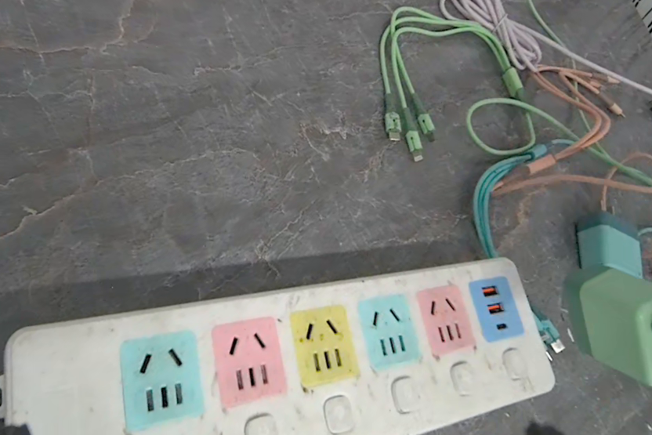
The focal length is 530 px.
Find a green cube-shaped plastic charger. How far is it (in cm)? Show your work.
Location: (616, 306)
Edges: (611, 366), (643, 280)
Size in pixels = sqrt((643 - 611)^2 + (366 - 280)^2) = 92 px
Physical size ≈ 5.8 cm
Distance = focal length * physical size / size in pixels = 530 * 5.8 / 92 = 33.4 cm
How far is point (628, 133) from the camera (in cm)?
53.1
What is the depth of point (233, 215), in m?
0.312
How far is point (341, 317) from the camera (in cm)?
28.0
